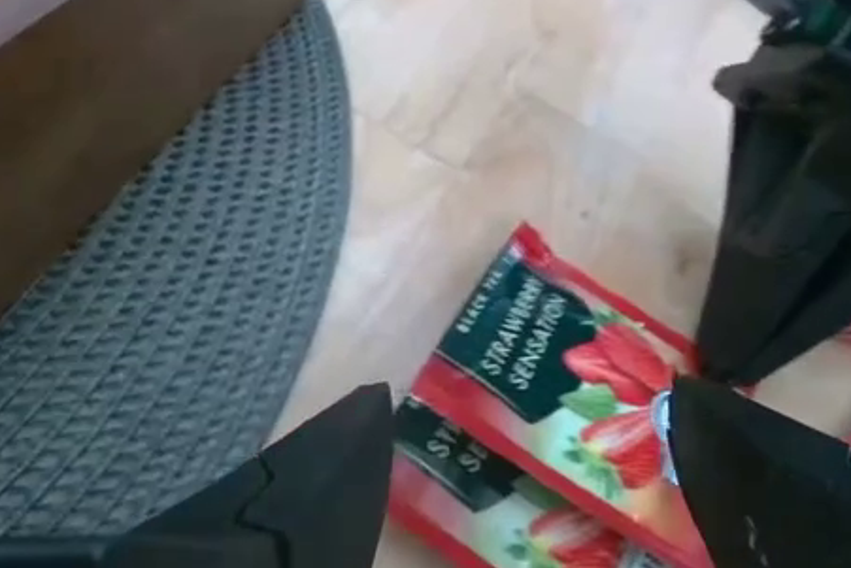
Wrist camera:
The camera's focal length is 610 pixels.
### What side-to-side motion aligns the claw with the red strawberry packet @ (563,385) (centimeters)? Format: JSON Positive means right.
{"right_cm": 1.1}

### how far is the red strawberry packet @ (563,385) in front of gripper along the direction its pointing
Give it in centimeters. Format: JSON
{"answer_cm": 2.6}

